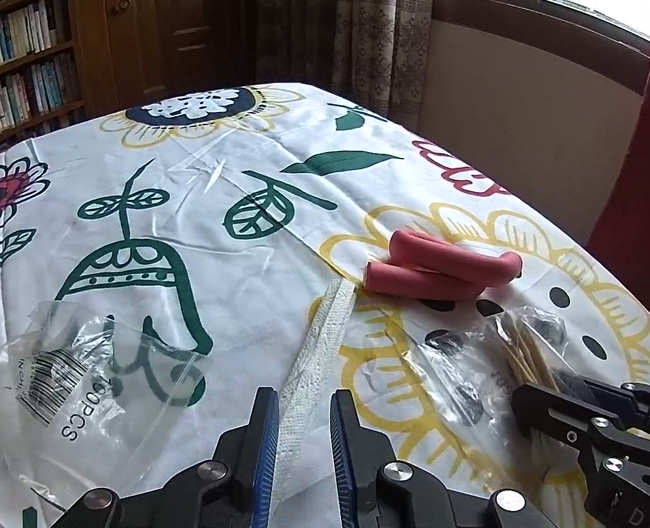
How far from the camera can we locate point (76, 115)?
1145 millimetres

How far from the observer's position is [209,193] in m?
0.254

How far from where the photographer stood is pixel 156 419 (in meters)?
0.129

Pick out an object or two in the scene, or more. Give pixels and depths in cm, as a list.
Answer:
- bench (192, 231): 21.9 cm
- long white woven strip (310, 370): 15.4 cm
- bent pink foam rods (443, 266): 18.9 cm
- barcode (77, 376): 12.3 cm

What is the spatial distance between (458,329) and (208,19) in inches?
70.86

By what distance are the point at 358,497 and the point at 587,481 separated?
0.085m

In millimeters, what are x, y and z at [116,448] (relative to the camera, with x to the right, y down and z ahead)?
(-82, 71, 116)

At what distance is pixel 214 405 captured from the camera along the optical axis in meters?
0.138

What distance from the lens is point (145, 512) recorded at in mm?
60

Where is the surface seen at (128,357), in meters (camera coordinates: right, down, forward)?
(-0.089, 0.041, 0.149)

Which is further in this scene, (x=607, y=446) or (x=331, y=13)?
(x=331, y=13)

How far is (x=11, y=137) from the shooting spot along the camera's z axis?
992 mm

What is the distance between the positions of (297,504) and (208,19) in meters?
1.861

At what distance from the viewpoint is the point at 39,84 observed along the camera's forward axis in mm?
981

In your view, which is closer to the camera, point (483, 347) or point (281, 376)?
point (281, 376)

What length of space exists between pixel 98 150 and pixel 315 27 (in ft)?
4.170

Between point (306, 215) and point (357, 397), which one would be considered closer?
point (357, 397)

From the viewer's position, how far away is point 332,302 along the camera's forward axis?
0.599ft
